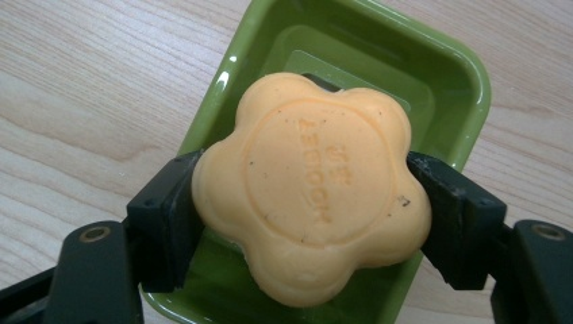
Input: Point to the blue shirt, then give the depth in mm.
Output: Not visible.
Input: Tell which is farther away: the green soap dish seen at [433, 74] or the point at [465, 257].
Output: green soap dish seen at [433, 74]
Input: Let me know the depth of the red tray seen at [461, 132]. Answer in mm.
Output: Red tray not visible.
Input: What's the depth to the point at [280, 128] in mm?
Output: 67
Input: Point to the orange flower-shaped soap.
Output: [311, 185]
